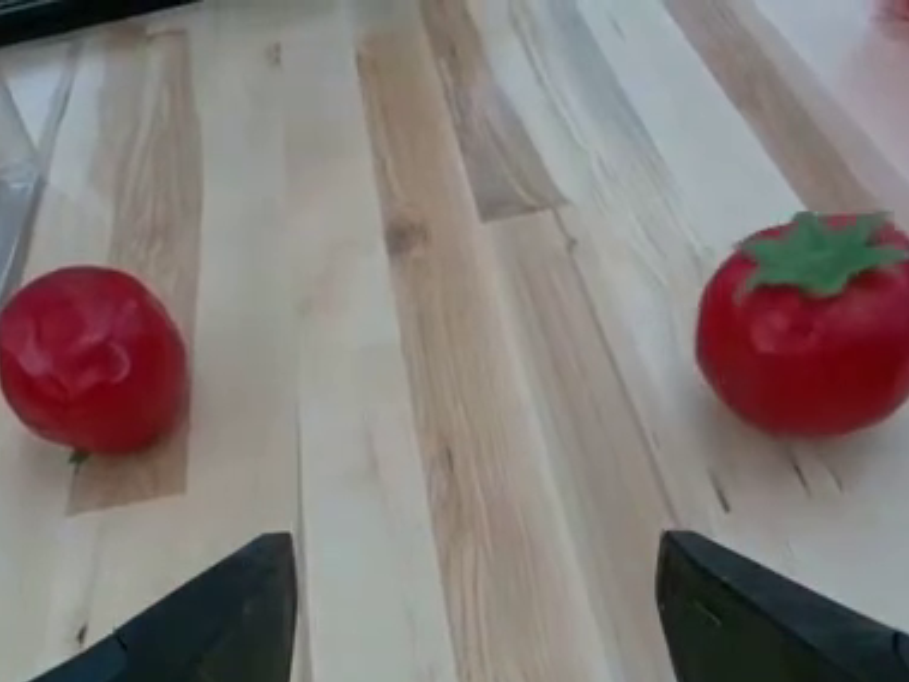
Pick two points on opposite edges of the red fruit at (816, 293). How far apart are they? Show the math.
Actual size ≈ 6.6 cm
Opposite edges: (816, 214), (816, 435)
Apparent size = 435 - 214 = 221 px
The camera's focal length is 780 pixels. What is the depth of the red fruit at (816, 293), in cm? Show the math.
Distance from the camera = focal length · actual size / apparent size = 780 · 6.6 / 221 = 23.3 cm
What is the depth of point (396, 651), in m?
0.242
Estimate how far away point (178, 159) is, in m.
0.426
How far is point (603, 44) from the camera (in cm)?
42.2
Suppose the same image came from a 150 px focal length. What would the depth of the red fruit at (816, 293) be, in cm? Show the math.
Distance from the camera = focal length · actual size / apparent size = 150 · 6.6 / 221 = 4.5 cm
